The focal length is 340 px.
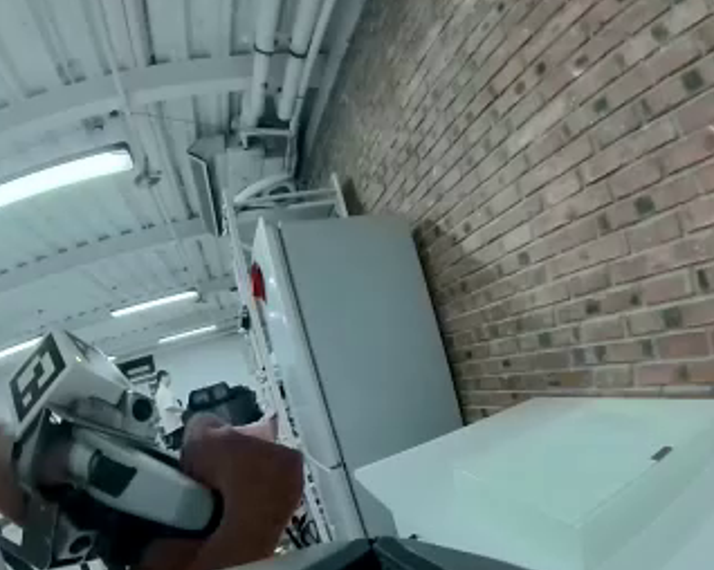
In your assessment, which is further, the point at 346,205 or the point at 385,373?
the point at 346,205

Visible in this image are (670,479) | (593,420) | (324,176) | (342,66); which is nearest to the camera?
(670,479)

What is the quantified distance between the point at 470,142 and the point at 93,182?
332.7 centimetres

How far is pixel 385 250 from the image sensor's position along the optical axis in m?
1.297

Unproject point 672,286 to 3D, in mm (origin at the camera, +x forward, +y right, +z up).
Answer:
(535, 625, 37)

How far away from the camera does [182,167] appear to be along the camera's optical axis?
3000 mm

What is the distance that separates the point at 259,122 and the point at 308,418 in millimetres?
2013

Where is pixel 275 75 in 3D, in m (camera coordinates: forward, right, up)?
(1.931, -0.475, 1.242)

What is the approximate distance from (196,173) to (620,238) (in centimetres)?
289.4

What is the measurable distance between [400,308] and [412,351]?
16.2cm

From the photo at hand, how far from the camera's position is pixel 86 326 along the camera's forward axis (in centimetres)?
425.6

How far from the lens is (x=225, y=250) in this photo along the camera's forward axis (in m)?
4.310

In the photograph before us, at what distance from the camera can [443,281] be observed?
4.355 feet

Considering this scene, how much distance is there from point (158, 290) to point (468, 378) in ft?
15.192

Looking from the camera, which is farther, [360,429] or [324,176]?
[324,176]

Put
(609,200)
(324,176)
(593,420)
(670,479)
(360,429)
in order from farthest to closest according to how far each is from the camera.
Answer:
1. (324,176)
2. (360,429)
3. (609,200)
4. (593,420)
5. (670,479)

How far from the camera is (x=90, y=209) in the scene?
315.3 cm

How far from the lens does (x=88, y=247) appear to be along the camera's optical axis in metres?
3.629

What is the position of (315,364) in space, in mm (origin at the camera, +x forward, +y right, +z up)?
(1072, -137, -253)

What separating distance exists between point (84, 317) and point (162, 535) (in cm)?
563.5

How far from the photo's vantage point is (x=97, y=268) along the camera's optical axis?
384.5cm

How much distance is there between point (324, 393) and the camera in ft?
3.444

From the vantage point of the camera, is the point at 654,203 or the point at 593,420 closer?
the point at 593,420
